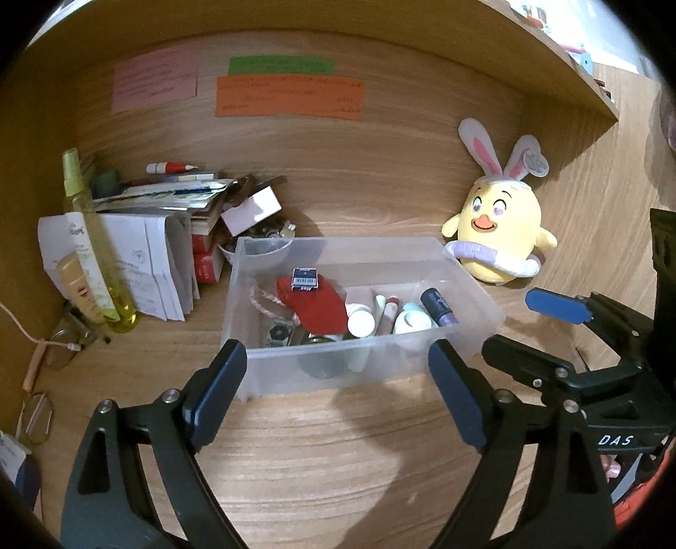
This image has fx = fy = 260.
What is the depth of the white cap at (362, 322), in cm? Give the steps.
Real span: about 2.2 cm
Endpoints: (347, 325), (375, 321)
Span in pixels = sqrt((375 - 347)^2 + (325 - 321)^2) = 28 px
Depth = focal length * real span / span in pixels = 260 * 2.2 / 28 = 20.4 cm
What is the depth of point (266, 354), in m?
0.165
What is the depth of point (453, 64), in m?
0.283
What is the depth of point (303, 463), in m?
0.164
